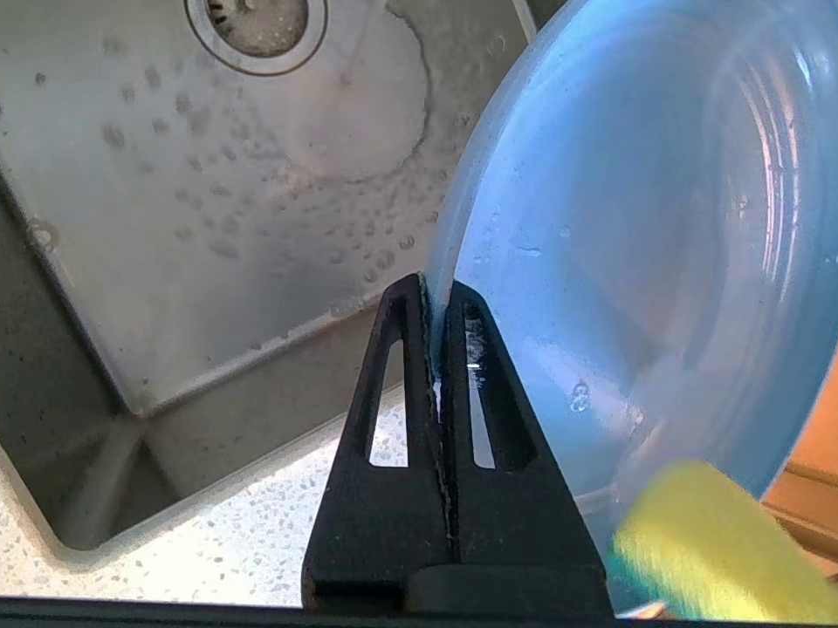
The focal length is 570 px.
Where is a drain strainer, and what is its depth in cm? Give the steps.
Position in the image: (261, 33)
Edge pixels: (198, 37), (321, 37)
Apparent size = 321 - 198 = 123 px
True size ≈ 10.3 cm
Depth = focal length · true size / apparent size = 570 · 10.3 / 123 = 47.7 cm
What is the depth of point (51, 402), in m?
0.338
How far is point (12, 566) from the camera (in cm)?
25.1
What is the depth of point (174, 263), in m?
0.456
